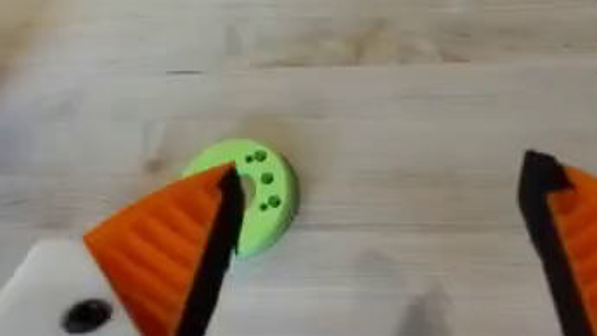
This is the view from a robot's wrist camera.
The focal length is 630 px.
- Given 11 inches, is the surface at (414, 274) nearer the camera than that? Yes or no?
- no
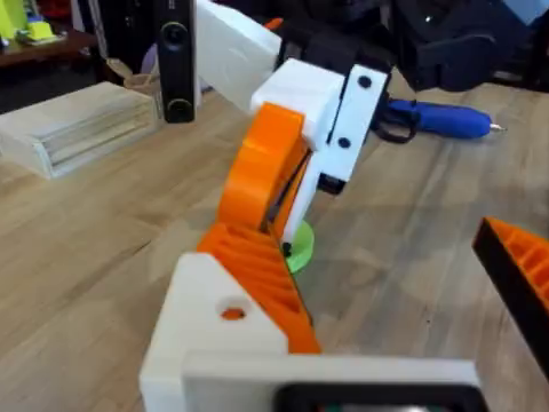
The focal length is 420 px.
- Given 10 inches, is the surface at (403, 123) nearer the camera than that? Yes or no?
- no
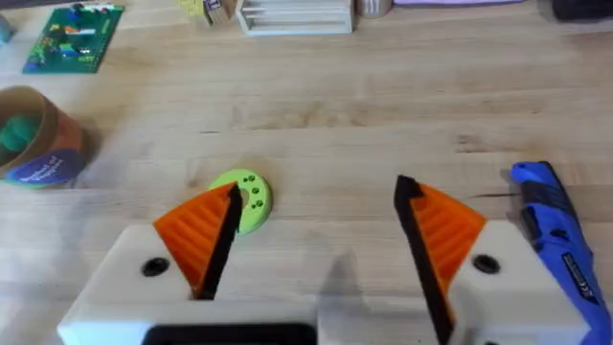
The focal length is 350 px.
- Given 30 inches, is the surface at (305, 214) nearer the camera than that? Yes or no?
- yes
